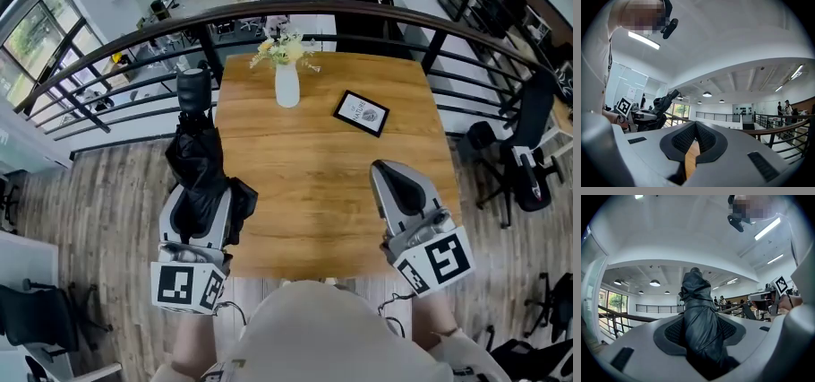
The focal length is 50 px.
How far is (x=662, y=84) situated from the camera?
2502mm

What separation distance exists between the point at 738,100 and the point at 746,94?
1.19 metres

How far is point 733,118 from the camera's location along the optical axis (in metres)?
5.28

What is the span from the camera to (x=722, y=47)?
48.48 inches

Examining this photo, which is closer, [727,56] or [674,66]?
[727,56]

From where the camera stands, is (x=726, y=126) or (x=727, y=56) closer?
(x=727, y=56)

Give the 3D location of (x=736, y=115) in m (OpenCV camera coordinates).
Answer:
(4.327, 2.512, 5.287)

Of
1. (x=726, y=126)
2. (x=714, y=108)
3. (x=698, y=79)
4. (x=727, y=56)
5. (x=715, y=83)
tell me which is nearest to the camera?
(x=727, y=56)

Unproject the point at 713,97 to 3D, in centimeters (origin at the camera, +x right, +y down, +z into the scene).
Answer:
(196.5, 53.6, 682.3)

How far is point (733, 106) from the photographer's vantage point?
571.5 cm

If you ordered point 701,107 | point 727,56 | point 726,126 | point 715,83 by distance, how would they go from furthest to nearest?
point 701,107
point 726,126
point 715,83
point 727,56

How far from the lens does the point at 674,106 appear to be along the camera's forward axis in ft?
20.32

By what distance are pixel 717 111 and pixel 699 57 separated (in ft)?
20.72

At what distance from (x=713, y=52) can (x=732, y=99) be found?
5.73 metres

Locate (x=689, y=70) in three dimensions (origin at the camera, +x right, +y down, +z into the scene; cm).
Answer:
(-31.6, -85.3, 192.8)

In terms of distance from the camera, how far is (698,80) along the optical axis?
1.69m

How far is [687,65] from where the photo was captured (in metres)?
2.15

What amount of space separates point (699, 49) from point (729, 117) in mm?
6756

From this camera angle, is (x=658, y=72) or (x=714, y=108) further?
(x=714, y=108)

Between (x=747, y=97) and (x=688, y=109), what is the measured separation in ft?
24.32

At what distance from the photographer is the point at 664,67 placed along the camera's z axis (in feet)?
8.07

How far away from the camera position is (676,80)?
237.3cm

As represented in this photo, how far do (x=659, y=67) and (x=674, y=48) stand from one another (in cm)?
116.3
